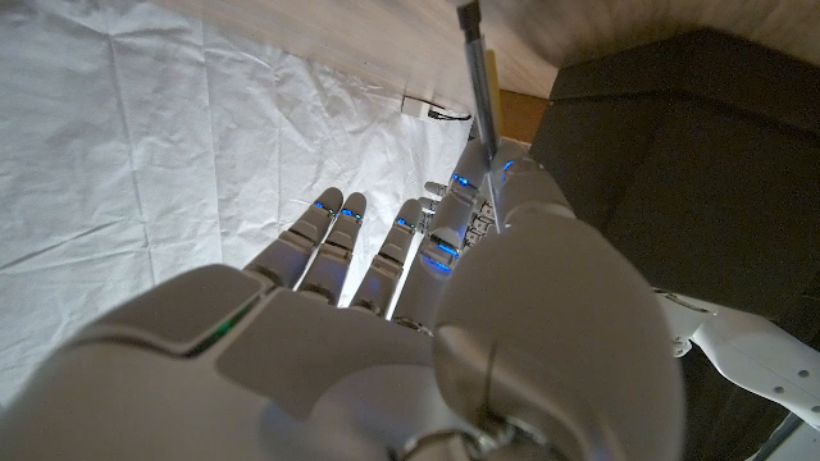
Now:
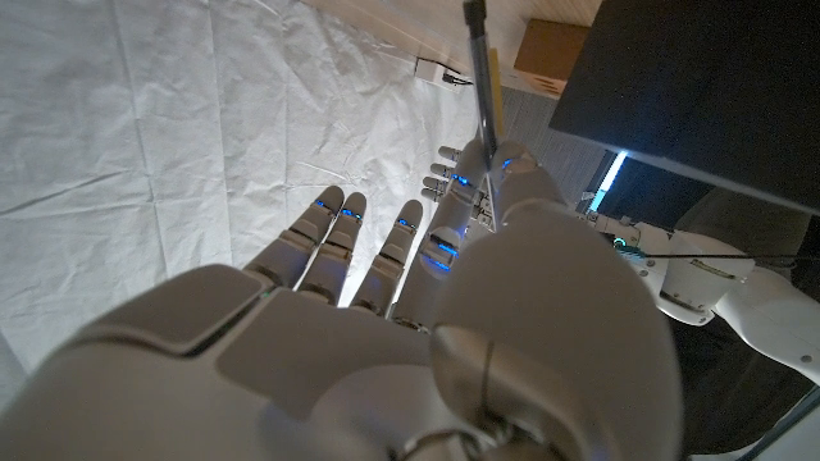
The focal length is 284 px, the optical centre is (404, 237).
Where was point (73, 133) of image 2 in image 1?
[72, 188]
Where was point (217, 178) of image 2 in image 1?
[211, 220]
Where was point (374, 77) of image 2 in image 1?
[363, 116]
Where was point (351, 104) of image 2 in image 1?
[341, 142]
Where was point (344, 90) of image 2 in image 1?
[334, 130]
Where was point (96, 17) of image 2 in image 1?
[99, 82]
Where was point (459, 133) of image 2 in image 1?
[446, 162]
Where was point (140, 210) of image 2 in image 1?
[134, 256]
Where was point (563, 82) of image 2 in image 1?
[529, 143]
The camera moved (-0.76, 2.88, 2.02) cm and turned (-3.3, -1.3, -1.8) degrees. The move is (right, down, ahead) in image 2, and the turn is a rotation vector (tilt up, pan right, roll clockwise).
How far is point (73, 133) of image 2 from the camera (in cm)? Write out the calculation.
Same point in image 1: (72, 188)
Lens distortion: small, but non-square pixels can throw off triangulation
Depth: about 38.7 cm
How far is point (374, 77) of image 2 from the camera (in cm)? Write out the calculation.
Same point in image 1: (363, 116)
Lens distortion: small, but non-square pixels can throw off triangulation
Depth: about 68.8 cm
